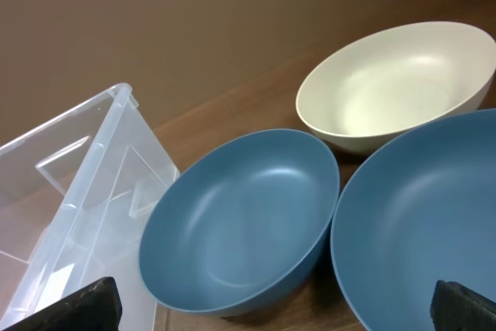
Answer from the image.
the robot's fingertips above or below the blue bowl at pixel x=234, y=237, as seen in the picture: Below
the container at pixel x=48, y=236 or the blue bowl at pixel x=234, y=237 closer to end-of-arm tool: The container
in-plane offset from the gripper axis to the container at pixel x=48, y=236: Left: 16.0 cm and down: 5.8 cm
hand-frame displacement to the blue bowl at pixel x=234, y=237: Left: 5.3 cm, down: 12.7 cm and forward: 20.7 cm
